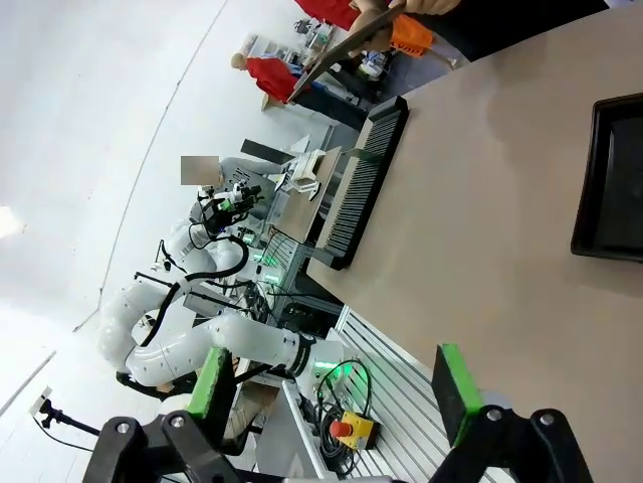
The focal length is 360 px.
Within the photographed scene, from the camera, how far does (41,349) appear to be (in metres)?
3.100

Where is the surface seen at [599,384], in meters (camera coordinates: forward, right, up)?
(0.249, 0.258, -0.127)

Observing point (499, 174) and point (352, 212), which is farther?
point (352, 212)

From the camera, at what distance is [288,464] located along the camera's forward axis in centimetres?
100.3

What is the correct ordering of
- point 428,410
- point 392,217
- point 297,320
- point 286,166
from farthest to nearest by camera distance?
point 286,166 > point 297,320 > point 392,217 > point 428,410

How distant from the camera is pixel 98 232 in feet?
14.508

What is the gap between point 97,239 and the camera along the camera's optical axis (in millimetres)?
4435

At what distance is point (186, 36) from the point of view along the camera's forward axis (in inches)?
165.94

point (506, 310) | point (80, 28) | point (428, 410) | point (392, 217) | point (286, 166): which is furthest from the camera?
point (80, 28)

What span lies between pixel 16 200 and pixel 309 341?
5273 millimetres

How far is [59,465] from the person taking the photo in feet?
6.525

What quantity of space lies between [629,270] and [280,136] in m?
5.024

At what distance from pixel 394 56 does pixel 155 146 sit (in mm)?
3343

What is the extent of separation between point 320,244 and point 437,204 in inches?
21.92

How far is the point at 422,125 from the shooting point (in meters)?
0.788

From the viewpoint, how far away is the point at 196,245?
1105 millimetres

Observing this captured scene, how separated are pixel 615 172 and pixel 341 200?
2.852 ft

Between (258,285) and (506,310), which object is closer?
(506,310)

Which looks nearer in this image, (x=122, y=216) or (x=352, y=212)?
(x=352, y=212)

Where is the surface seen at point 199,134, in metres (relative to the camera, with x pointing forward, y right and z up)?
(4.595, -1.693, 1.567)

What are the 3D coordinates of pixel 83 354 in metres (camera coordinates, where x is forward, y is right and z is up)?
(3.532, -2.856, -1.263)

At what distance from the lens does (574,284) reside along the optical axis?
0.321 m

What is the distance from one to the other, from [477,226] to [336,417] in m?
0.675
